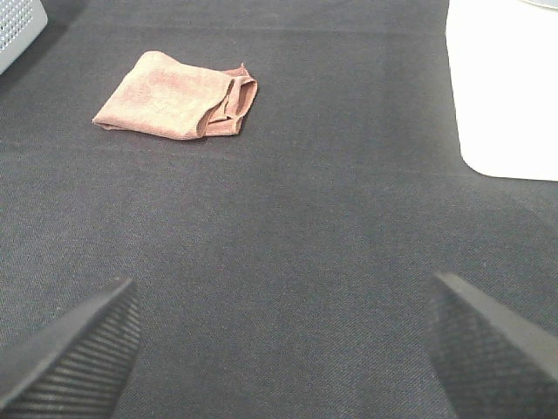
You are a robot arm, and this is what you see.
**Estimate the towel at column 167, row 98's real width, not how big it looks in the image.**
Roughly 17.9 centimeters.

**So how far away from us is the white bin at column 502, row 41 in this picture?**
Roughly 36.6 centimeters.

